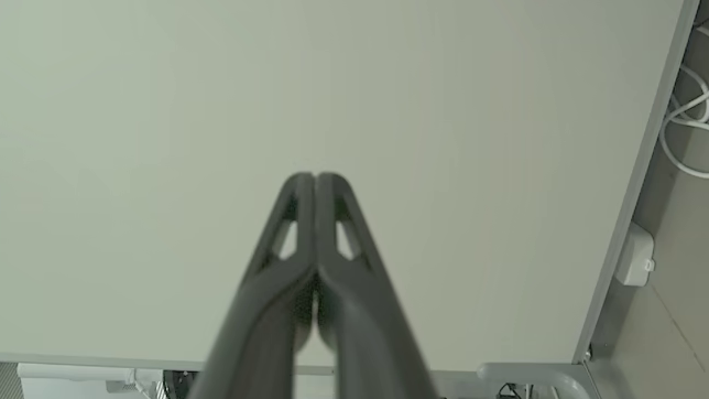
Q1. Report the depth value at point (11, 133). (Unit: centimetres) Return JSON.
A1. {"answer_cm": 73.5}

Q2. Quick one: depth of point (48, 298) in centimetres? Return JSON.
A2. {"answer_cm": 90.6}

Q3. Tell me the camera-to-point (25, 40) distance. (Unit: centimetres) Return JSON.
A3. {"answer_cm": 66.3}

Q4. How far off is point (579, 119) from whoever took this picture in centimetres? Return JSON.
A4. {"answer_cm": 75.7}

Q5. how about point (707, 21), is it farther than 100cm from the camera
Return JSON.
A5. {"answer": false}

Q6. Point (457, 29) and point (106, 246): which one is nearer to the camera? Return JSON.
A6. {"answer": "point (457, 29)"}

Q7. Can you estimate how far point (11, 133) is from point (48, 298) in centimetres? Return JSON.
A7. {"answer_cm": 31.6}

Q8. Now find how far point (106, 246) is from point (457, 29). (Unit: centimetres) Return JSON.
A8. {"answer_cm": 63.1}

